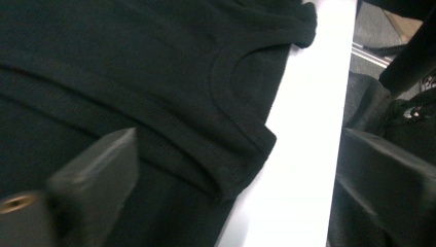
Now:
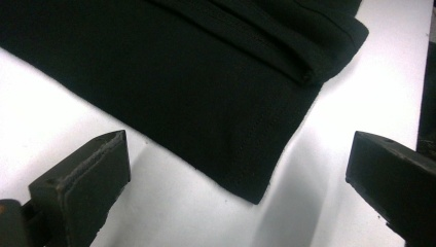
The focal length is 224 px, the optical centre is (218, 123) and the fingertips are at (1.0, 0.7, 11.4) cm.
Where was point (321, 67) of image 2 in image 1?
[230, 186]
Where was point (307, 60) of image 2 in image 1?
[217, 176]
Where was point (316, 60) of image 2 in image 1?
[224, 176]
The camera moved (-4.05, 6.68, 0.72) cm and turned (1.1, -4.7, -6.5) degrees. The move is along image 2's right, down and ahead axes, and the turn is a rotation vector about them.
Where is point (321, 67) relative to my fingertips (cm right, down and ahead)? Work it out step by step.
Match in image 1: (230, 186)
Lens distortion: small
With the camera's turn undone = (230, 186) rotated by (-1.1, 4.7, 6.5) degrees = (241, 193)
Shift in y = 193 - 67 = 126 px
Pixels from centre = 193 - 123 = 70 px
Depth = (focal length × move down - pixels from centre × move ahead) / shift = (224 × 6.68 - 70 × 0.72) / 126 = (1496.32 - 50.4) / 126 = 1445.92 / 126 = 11.5 cm
Right of the camera = (x - centre x) × depth / focal length = (321 - 218) × 11.5 / 224 = 5.3 cm
Down from the camera = (y - centre y) × depth / focal length = (67 - 123) × 11.5 / 224 = -2.9 cm
From the fingertips = (right, down, depth) - fingertips = (5.3, -2.9, 11.5) - (1.0, 0.7, 11.4) = (4.3, -3.6, 0.1) cm
Between the fingers? no
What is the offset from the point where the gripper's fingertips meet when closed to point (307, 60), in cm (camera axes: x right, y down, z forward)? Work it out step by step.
Match in image 1: (217, 176)
Lens distortion: small
With the camera's turn undone = (217, 176) rotated by (-1.1, 4.7, 6.5) degrees = (229, 181)
Shift in y = 181 - 60 = 121 px
Pixels from centre = 181 - 123 = 58 px
Depth = (focal length × move down - pixels from centre × move ahead) / shift = (224 × 6.68 - 58 × 0.72) / 121 = (1496.32 - 41.76) / 121 = 1454.56 / 121 = 12.0 cm
Right of the camera = (x - centre x) × depth / focal length = (307 - 218) × 12.0 / 224 = 4.8 cm
Down from the camera = (y - centre y) × depth / focal length = (60 - 123) × 12.0 / 224 = -3.4 cm
From the fingertips = (right, down, depth) - fingertips = (4.8, -3.4, 12.0) - (1.0, 0.7, 11.4) = (3.8, -4.1, 0.6) cm
Between the fingers? no
